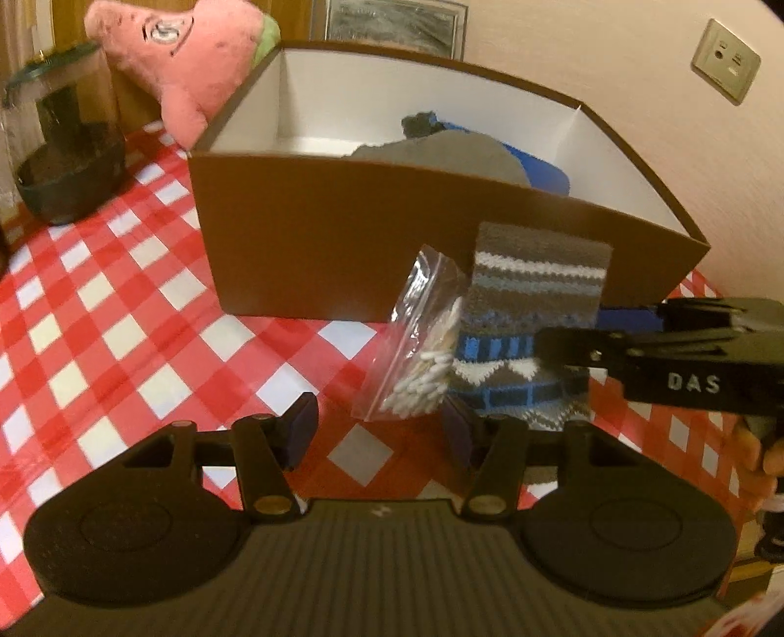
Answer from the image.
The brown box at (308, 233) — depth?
~17cm
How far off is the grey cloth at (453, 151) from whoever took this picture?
~28cm
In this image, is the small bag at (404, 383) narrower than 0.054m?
yes
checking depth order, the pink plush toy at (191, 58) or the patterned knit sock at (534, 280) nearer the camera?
the patterned knit sock
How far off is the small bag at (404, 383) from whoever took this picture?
~18cm
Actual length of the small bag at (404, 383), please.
~9cm
